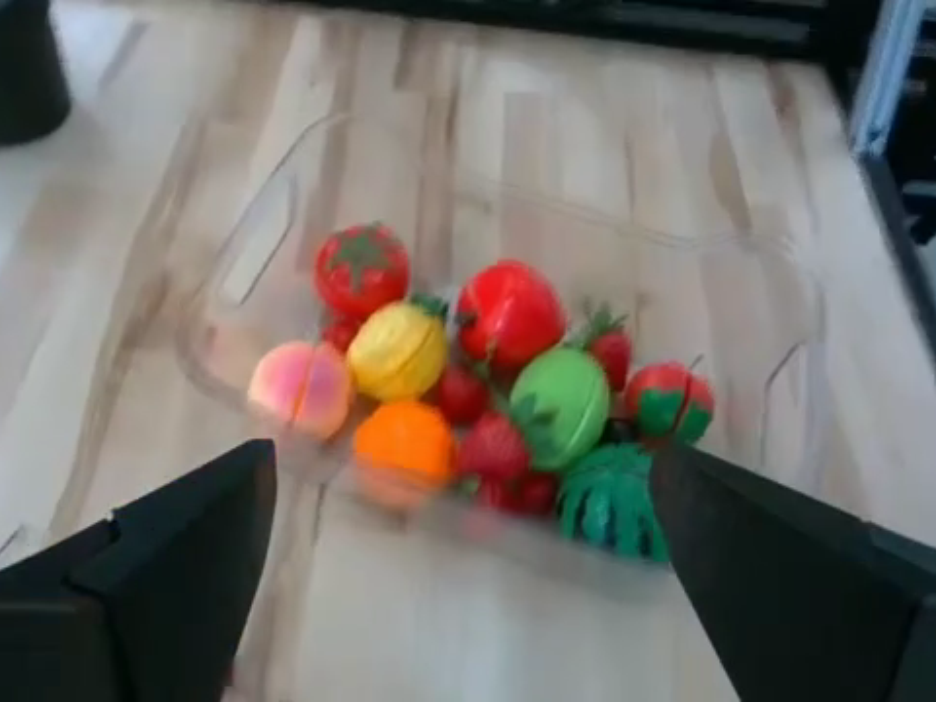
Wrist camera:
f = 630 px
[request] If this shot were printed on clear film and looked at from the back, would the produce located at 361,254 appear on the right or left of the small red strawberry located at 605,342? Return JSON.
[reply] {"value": "right"}
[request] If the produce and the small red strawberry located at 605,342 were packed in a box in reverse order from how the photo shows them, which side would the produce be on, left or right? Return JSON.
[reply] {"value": "right"}
